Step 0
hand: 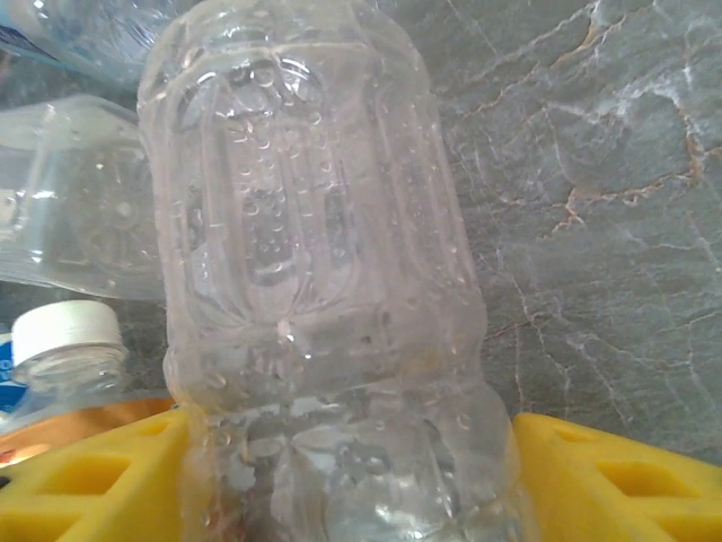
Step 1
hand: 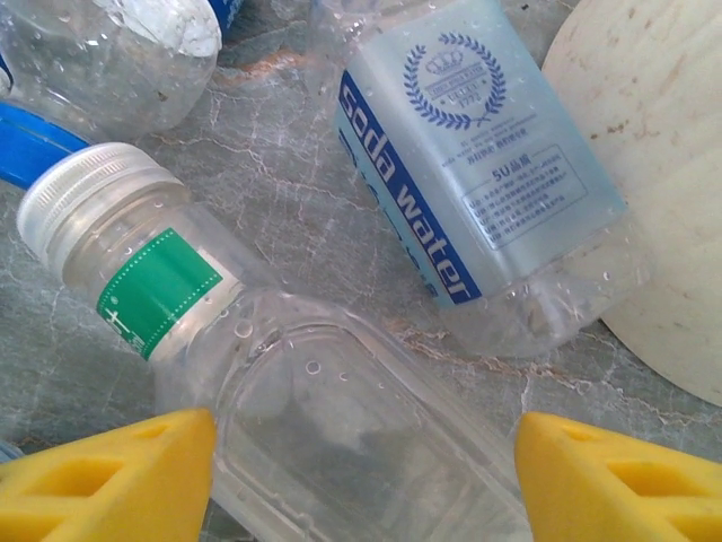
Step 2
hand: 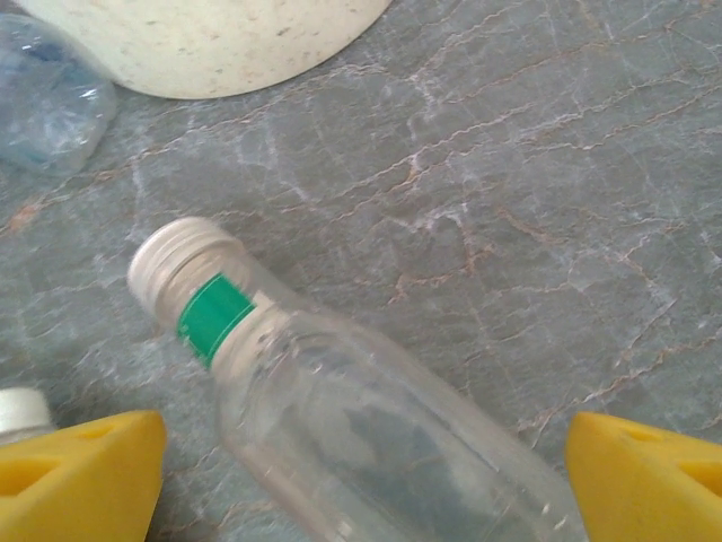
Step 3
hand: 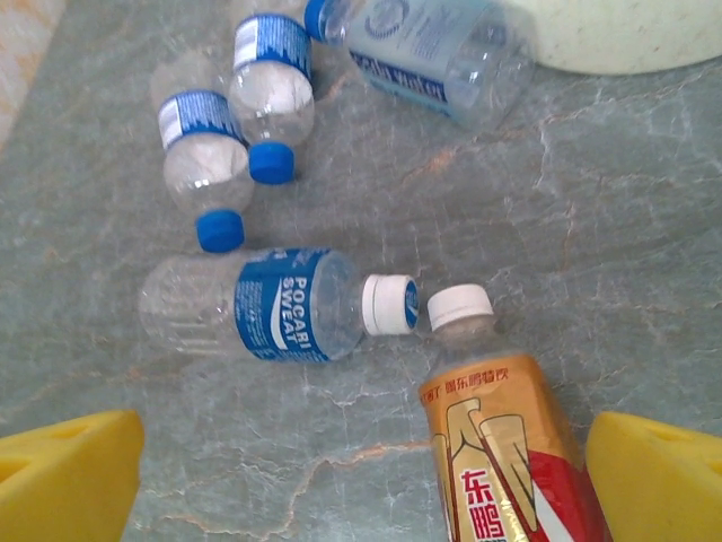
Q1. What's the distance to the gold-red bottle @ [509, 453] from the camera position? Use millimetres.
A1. 161 millimetres

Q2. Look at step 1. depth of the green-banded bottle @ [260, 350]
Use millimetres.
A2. 99 millimetres

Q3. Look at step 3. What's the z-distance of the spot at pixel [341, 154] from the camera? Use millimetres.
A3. 313 millimetres

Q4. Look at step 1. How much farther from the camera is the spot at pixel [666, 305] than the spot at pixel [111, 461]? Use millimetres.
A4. 72 millimetres

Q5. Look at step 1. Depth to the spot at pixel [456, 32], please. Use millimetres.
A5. 121 millimetres

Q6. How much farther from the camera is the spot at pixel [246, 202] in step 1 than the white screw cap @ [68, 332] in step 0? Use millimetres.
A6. 27 millimetres

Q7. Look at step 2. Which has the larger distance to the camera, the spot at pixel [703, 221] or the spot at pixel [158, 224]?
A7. The spot at pixel [158, 224]

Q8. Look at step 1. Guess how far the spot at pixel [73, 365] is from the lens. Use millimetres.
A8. 140 millimetres

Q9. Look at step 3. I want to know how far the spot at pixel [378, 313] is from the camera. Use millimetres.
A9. 215 millimetres

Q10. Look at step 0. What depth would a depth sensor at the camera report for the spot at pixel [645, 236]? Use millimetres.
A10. 113 millimetres

